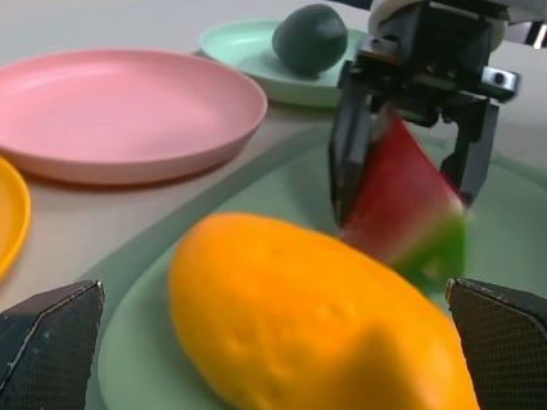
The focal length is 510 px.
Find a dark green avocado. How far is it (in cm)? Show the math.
Location: (311, 40)
Edge pixels: (279, 59), (341, 22)
Span in the image = √((341 - 279)² + (59 - 22)²) = 72 px
Real span ≈ 5.6 cm
Depth = focal length · real span / span in the image = 510 · 5.6 / 72 = 39.7 cm
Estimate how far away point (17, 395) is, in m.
0.065
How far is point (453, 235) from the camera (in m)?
0.177
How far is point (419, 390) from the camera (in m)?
0.113
